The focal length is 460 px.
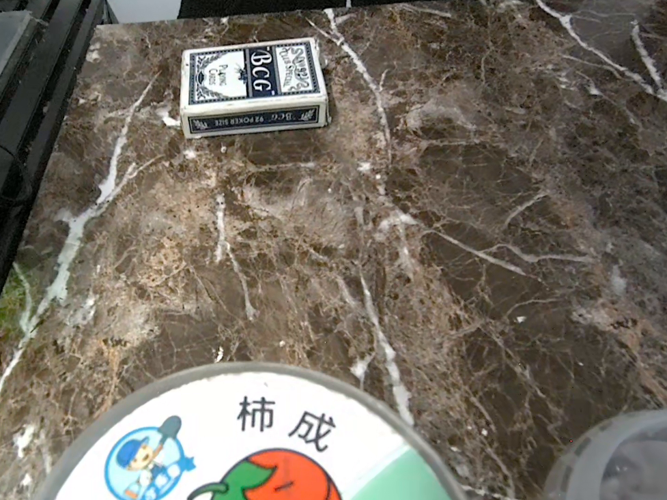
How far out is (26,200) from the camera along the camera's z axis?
9.31 inches

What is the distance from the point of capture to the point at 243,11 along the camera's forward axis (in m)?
0.44

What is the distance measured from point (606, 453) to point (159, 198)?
22.3cm

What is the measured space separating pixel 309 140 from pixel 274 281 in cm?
10.4

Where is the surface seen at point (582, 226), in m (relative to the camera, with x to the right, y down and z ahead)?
(0.120, -0.008, 0.264)

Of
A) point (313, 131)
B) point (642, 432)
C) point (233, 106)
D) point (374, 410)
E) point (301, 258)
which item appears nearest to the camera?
point (374, 410)

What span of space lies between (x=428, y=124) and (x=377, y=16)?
0.436 ft

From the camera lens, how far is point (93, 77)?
32.5cm

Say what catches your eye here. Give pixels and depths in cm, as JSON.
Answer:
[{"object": "playing-card box", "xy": [253, 86], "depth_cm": 29.2}]

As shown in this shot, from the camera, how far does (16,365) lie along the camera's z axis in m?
0.18

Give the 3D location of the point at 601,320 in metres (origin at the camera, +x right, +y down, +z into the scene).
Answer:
(0.113, 0.031, 0.227)

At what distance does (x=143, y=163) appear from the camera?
26.9cm

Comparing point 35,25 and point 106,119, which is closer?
point 106,119

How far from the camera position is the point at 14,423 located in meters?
0.16

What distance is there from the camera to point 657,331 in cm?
22.6

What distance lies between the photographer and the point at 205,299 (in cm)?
21.2

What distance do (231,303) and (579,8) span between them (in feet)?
1.17

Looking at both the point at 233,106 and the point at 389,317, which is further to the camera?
the point at 233,106
